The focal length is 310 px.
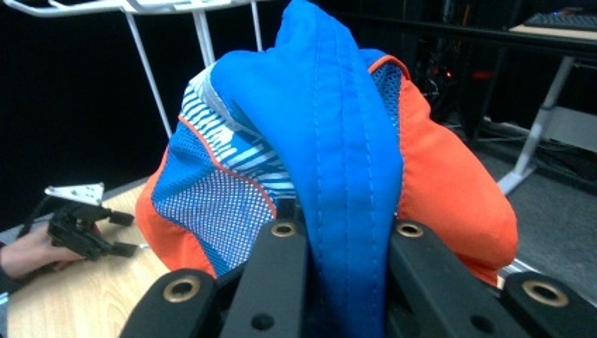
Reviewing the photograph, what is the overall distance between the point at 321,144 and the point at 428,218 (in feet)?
0.159

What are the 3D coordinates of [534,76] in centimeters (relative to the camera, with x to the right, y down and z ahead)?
(132.3, -51.5, 170.0)

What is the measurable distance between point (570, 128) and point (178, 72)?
1591 mm

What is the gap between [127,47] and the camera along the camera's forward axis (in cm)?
102.4

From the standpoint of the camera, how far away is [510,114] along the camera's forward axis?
1870mm

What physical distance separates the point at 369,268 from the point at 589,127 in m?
1.683

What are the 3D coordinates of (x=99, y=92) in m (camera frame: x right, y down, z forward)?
(-0.687, -0.264, 1.050)

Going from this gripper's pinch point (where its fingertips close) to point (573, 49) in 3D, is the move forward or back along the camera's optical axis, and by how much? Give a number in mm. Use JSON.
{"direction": "forward", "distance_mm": 638}

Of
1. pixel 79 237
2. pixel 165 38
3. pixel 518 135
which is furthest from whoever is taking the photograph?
pixel 518 135

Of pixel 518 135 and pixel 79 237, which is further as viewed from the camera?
pixel 518 135

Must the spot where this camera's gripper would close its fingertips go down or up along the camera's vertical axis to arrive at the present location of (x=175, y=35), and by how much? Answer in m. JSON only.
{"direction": "up", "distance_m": 0.410}

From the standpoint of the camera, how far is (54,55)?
946 mm

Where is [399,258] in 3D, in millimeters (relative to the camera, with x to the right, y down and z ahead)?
(23, 20, 69)

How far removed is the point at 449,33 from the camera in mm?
975

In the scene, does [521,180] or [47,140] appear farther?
[521,180]

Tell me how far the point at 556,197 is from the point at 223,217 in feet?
5.828

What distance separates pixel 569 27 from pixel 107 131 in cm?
156.1

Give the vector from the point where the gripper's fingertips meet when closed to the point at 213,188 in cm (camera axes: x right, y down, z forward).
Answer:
(-4.5, 0.2, 1.9)

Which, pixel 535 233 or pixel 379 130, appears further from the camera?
pixel 535 233

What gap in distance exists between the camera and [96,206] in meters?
0.521

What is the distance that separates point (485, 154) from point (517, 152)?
17.4cm

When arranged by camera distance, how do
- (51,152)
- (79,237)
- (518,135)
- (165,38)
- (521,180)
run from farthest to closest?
(518,135), (521,180), (51,152), (165,38), (79,237)

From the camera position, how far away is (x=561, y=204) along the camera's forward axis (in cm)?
136.8

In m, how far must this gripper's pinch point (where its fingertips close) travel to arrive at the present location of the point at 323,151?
0.036

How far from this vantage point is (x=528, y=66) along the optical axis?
169.7cm

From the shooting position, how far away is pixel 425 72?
183.3cm

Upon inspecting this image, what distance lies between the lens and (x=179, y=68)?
97.7cm
